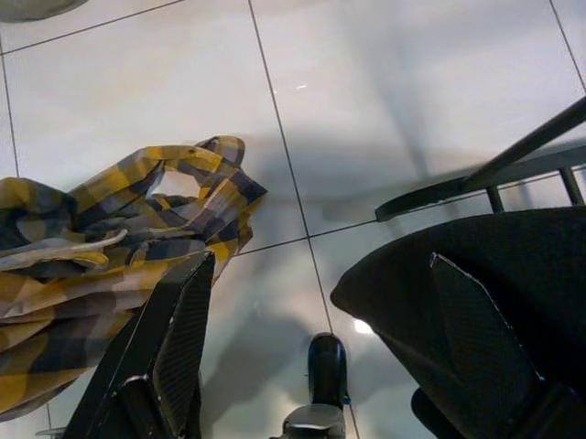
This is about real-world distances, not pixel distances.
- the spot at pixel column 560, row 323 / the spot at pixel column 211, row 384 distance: 70.9 cm
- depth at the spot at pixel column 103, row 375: 7.0 cm
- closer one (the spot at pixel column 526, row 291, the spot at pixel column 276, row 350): the spot at pixel column 526, row 291
